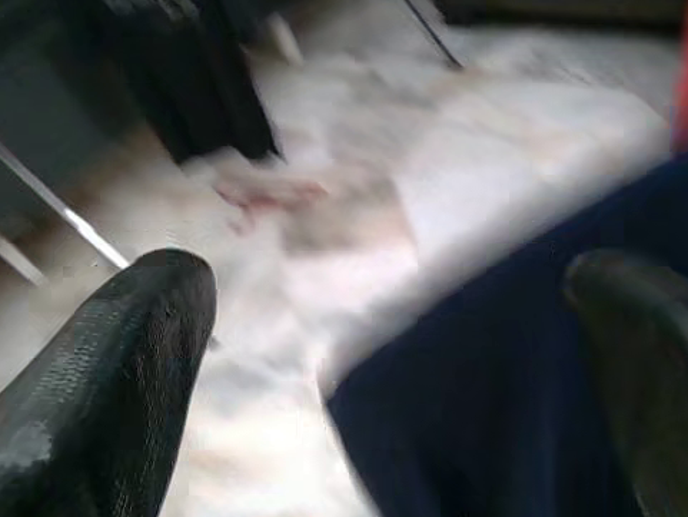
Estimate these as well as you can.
nearer the camera? pixel 256,501 or pixel 178,344
Tell me briefly. Answer: Pixel 178,344 sits closer.
nearer the camera? pixel 648,332 or pixel 580,275
Tell me briefly. Answer: Pixel 648,332 sits closer.
nearer the camera? pixel 685,73 or pixel 172,450
Tell me briefly. Answer: Pixel 172,450 sits closer.
How far apart, point to point, are pixel 178,344 and pixel 256,501? Tell me briefly. Answer: It comes to 100.1 centimetres.
Let me check the distance from pixel 648,332 to pixel 156,494. Tell me briefly. Answer: approx 6.7 centimetres
What's the as-the-crow-flies distance from pixel 685,73 to pixel 580,275? Tell me briefly. Answer: Just about 121.3 centimetres.
